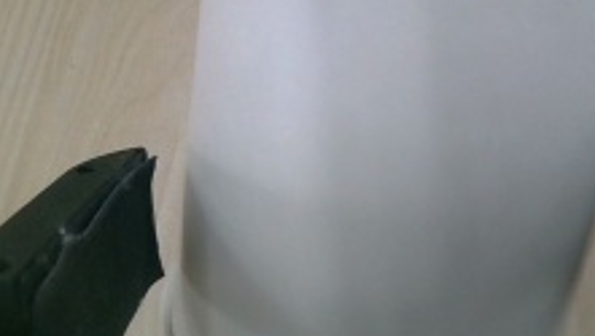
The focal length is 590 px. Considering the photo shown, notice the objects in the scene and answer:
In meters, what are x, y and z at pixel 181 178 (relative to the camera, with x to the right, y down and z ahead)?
(-0.044, 0.004, 0.228)

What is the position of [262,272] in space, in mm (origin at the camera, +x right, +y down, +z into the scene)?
(-5, 15, 85)

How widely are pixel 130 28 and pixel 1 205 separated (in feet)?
0.281

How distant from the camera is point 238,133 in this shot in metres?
0.076

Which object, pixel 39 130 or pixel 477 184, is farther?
pixel 39 130

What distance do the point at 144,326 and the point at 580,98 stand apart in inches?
7.35

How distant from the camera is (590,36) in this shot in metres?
0.064

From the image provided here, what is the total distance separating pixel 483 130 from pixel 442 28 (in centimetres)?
1.3

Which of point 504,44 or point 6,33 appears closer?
point 504,44

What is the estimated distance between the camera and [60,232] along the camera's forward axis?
0.071 metres

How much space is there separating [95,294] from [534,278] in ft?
0.188

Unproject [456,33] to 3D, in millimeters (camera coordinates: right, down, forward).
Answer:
(17, -15, 62)

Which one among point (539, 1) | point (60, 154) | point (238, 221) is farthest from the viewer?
point (60, 154)

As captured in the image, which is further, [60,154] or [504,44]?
[60,154]

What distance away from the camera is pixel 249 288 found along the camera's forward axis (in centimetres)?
9.2

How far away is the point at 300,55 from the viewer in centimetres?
6.7

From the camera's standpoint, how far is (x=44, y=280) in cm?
6.6

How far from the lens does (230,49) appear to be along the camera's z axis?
0.074 m

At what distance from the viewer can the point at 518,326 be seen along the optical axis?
0.079 m

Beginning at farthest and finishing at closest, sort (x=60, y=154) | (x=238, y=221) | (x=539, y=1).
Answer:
(x=60, y=154) > (x=238, y=221) > (x=539, y=1)

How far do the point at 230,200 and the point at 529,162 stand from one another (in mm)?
42

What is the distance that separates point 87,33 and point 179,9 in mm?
39

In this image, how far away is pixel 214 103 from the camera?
0.079 m
